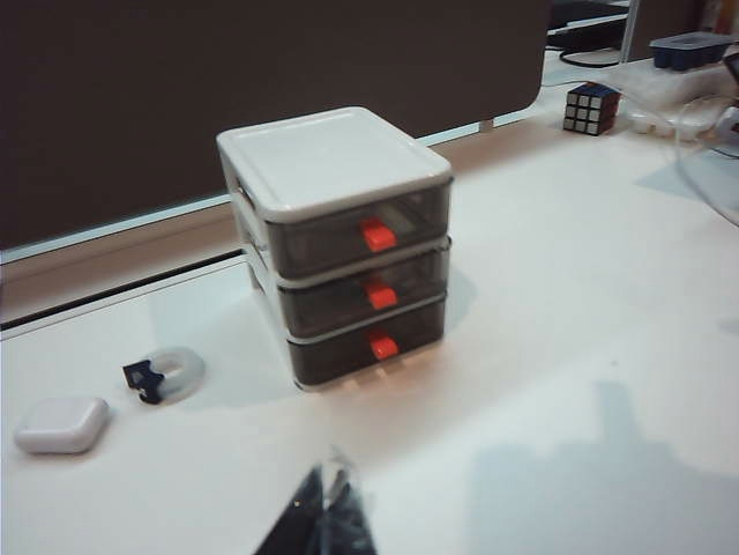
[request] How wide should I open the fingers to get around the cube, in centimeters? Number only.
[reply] 7.6
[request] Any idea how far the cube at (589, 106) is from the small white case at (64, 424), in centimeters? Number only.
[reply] 78.5
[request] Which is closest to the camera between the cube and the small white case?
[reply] small white case
